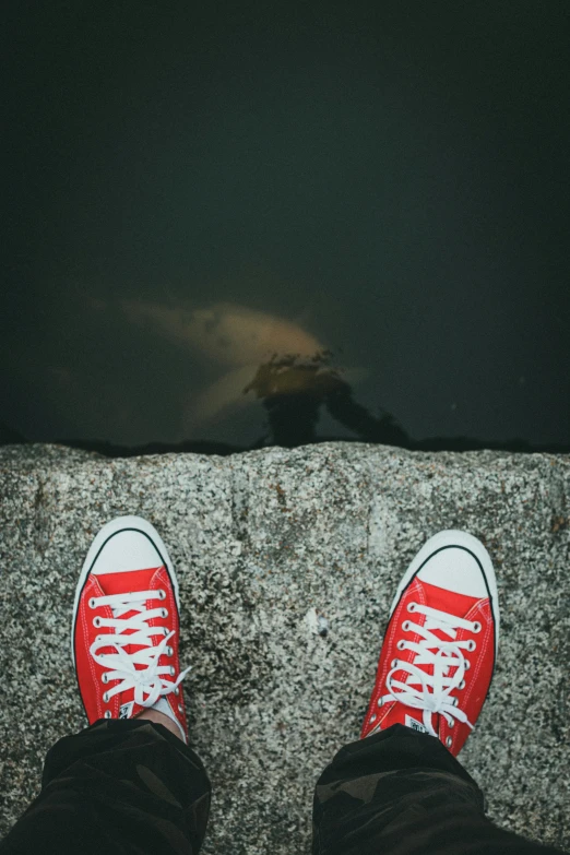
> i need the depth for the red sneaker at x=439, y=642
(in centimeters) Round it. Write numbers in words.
sixty-four centimetres
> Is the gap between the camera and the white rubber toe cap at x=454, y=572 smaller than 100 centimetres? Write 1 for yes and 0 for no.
1
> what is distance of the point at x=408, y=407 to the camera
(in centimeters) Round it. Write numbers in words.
sixty-eight centimetres
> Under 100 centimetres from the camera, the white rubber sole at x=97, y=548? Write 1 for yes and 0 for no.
1
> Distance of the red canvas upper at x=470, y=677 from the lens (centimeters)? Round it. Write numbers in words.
sixty-three centimetres
